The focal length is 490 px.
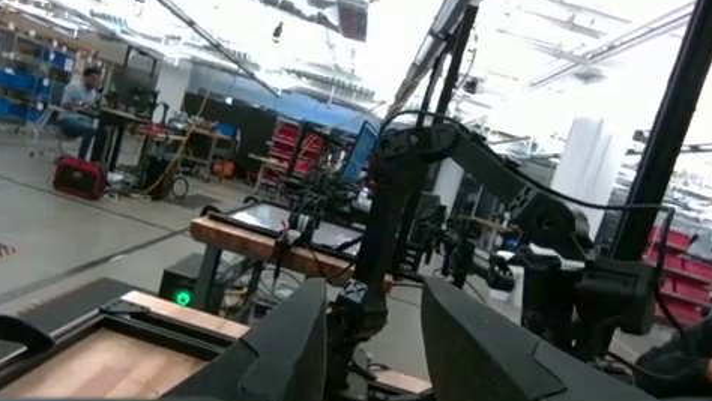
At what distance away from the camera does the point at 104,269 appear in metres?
3.27

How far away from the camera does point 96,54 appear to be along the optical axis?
215.01 inches

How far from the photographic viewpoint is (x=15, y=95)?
5.33 meters

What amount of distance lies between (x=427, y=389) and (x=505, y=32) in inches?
165.68

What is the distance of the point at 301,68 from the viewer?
18.482ft

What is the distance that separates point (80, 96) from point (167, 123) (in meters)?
0.99

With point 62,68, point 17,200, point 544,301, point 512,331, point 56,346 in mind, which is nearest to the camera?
point 512,331

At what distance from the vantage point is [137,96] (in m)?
5.55

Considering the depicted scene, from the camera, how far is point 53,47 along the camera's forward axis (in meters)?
5.38

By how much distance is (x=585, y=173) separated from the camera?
4654 millimetres

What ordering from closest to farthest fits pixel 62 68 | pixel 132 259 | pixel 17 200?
1. pixel 132 259
2. pixel 17 200
3. pixel 62 68

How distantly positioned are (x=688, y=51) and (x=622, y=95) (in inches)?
174.00

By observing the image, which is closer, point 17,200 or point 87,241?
point 87,241

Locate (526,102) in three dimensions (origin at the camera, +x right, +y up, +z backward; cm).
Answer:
(180.7, 103.5, -528.3)

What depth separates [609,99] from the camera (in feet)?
15.24

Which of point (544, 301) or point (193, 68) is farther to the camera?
point (193, 68)

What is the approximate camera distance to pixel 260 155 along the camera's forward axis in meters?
5.91

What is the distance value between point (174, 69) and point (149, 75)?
330 millimetres

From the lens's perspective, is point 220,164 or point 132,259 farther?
point 220,164

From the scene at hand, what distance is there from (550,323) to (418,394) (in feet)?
0.98

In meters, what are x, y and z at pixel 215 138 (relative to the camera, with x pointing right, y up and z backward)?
(-1.703, 0.742, -5.846)

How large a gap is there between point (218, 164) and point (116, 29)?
193.7 centimetres

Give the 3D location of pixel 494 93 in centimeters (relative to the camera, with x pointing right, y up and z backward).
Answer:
(149.9, 115.2, -537.8)
